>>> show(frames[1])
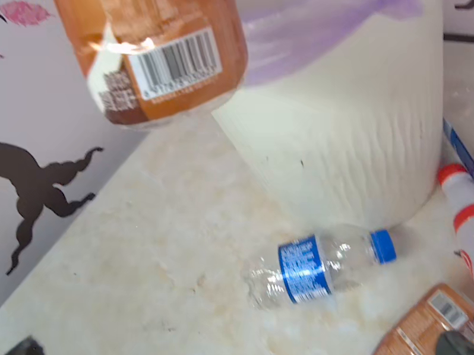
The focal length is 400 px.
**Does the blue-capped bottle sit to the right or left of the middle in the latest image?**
right

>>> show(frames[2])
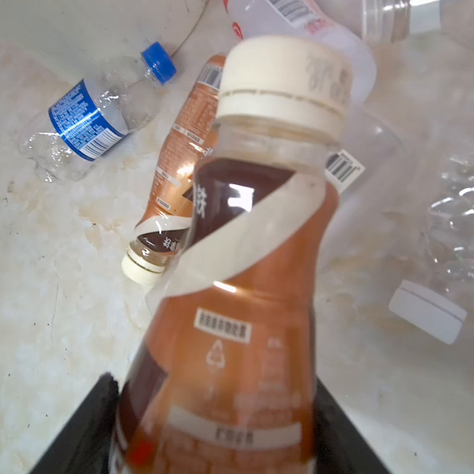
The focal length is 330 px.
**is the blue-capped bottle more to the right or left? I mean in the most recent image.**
left

